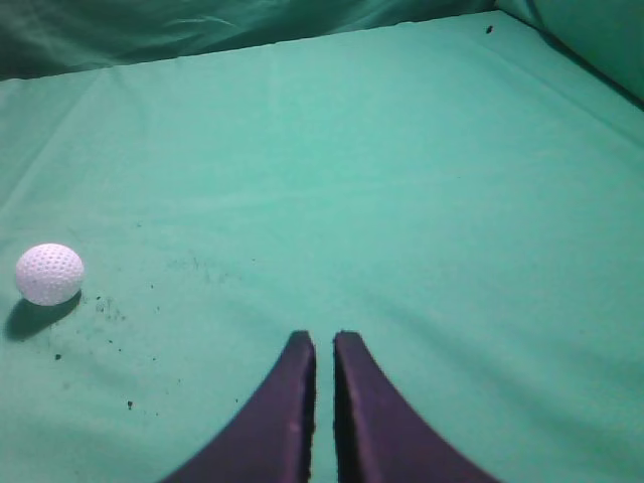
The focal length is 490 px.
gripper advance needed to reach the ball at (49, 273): 18 cm
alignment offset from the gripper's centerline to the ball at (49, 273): left 17 cm / down 8 cm
